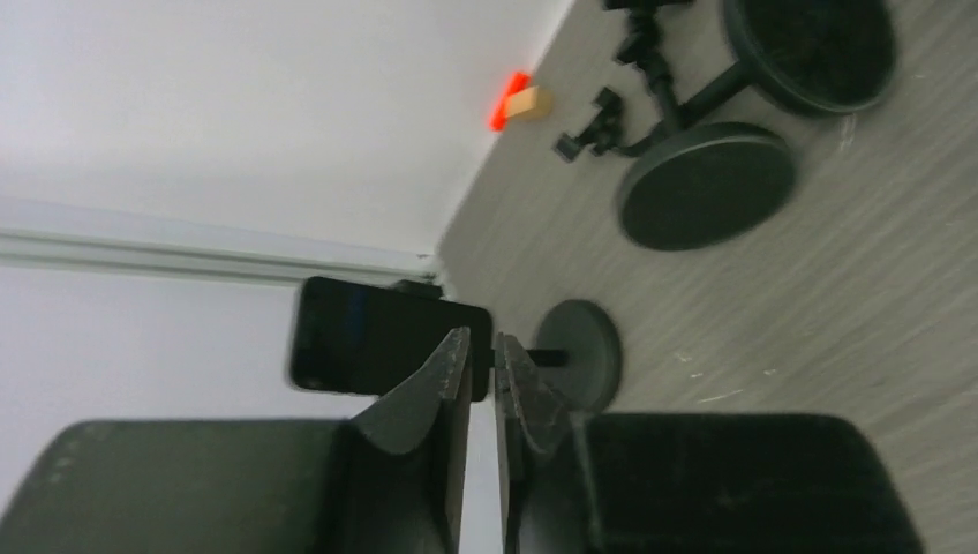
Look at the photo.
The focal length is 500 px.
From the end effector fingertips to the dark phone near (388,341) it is 8 inches.
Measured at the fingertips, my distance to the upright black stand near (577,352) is 13 inches.
